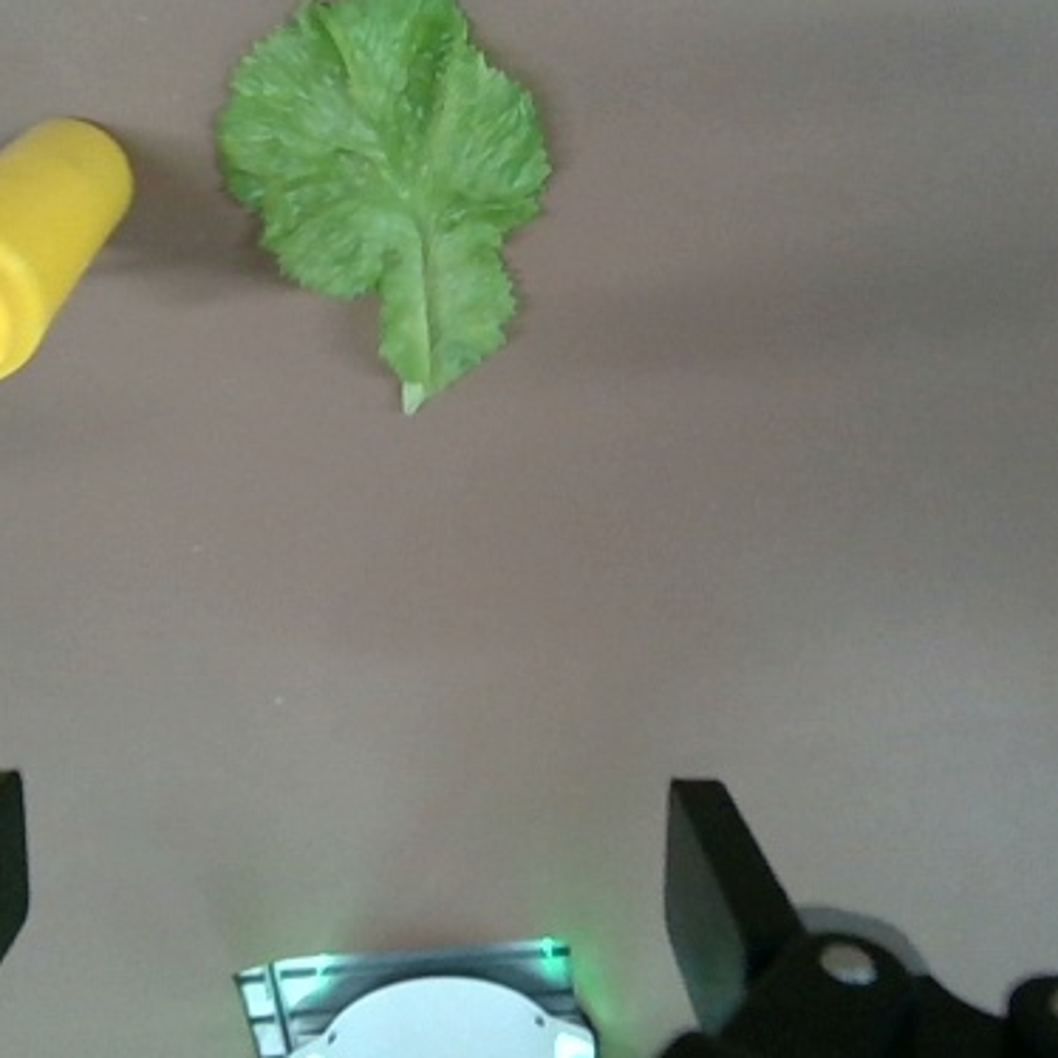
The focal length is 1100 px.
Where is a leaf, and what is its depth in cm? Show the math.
Location: (386, 159)
Edge pixels: (284, 27), (510, 317)
Span in pixels = √((510 - 284)² + (317 - 27)²) = 368 px
True span ≈ 14.1 cm
Distance from the camera = focal length × true span / span in pixels = 1100 × 14.1 / 368 = 42.1 cm
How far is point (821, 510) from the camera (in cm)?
50.1
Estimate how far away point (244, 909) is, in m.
0.614
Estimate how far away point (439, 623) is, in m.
0.526
